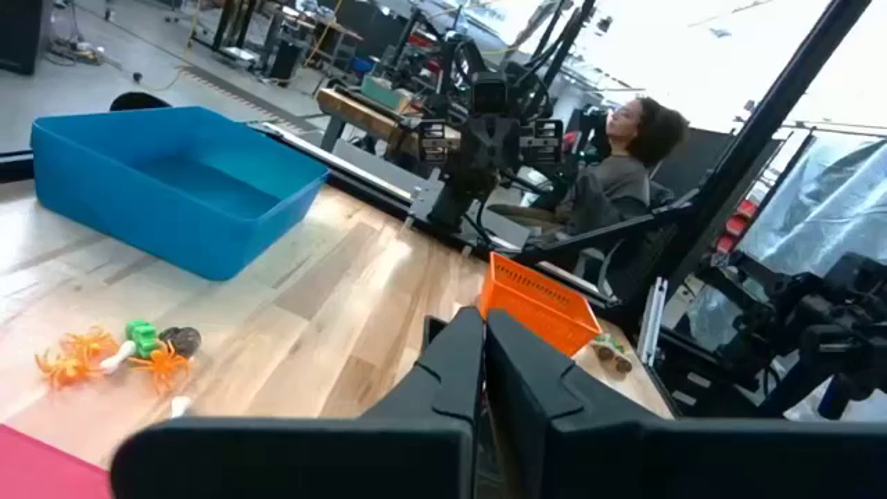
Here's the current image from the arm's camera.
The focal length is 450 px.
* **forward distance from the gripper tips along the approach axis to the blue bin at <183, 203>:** 0.260 m
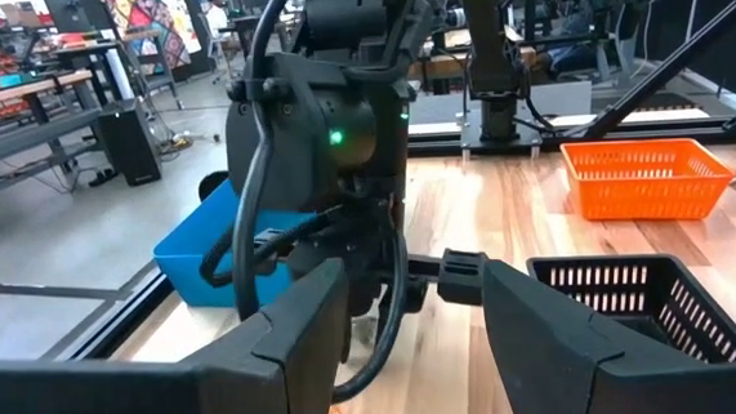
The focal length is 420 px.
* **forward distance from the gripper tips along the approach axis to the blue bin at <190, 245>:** 0.321 m
